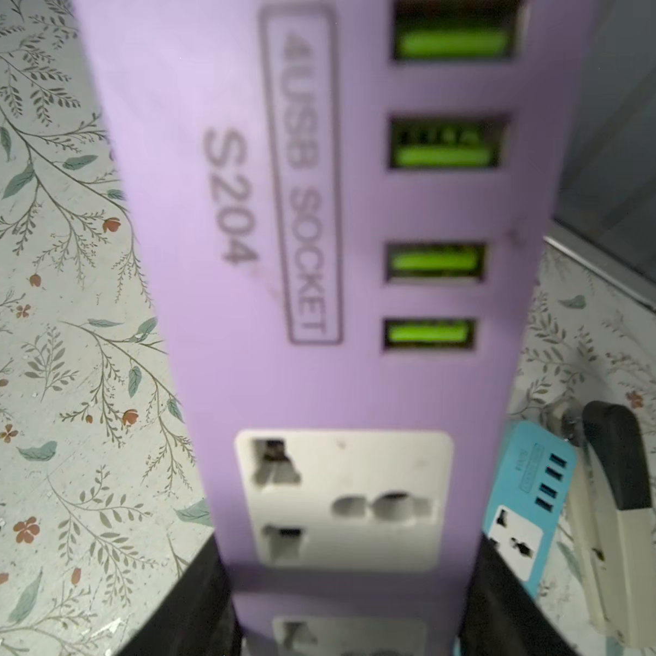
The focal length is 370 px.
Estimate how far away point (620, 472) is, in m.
0.246
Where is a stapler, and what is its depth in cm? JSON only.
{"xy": [609, 495], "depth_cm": 25.0}
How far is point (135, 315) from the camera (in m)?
0.311
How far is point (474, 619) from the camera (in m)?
0.075
